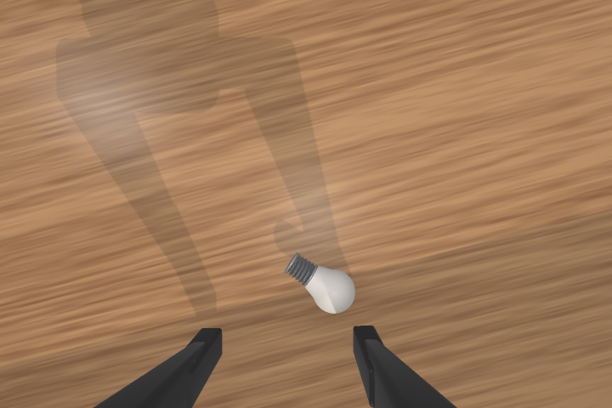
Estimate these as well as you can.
(1) Please report the up or down distance, in the wrist camera image, between the gripper's pointing line and the bulb @ (x=323, y=284).
Solution: 2.9 cm up
(2) Which is in closer range of the fingertips, the point at (x=585, y=63) or the point at (x=219, y=291)?
Solution: the point at (x=219, y=291)
(3) How far ahead of the fingertips is the point at (x=239, y=43), measured along the gripper's pointing direction?
Solution: 1.2 cm
